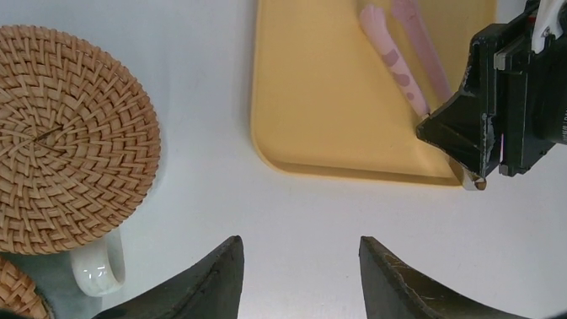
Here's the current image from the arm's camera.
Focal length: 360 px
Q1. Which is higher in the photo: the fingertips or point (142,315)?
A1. the fingertips

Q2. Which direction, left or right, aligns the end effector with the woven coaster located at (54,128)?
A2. left

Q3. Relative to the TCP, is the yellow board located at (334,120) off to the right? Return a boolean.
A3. true

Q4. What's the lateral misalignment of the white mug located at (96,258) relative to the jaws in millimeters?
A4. left: 103 millimeters

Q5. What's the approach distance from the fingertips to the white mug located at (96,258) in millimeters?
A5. roughly 11 millimeters

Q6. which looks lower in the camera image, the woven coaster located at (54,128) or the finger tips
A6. the finger tips

